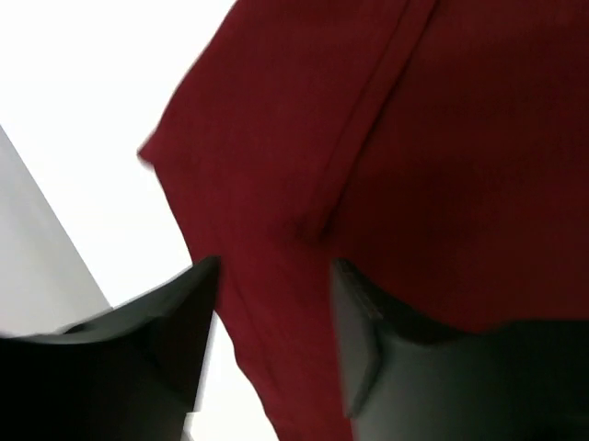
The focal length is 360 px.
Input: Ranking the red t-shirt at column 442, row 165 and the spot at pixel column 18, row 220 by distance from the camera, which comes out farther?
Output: The spot at pixel column 18, row 220
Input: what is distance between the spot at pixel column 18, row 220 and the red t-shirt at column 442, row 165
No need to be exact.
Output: 14 inches
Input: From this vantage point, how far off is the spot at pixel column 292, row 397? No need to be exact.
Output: 10 inches
